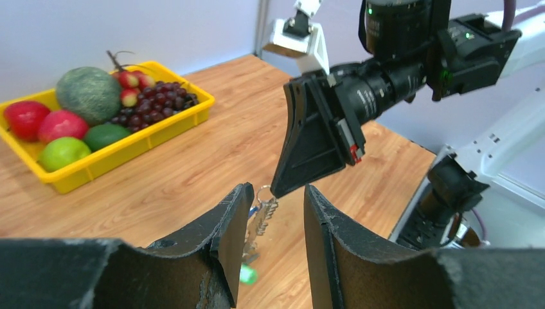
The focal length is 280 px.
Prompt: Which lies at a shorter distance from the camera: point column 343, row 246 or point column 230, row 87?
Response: Point column 343, row 246.

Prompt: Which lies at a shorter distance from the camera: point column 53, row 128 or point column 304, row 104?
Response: Point column 304, row 104.

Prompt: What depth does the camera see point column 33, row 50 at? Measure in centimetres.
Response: 55.0 cm.

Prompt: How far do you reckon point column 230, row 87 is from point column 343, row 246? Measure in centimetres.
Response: 81.0 cm.

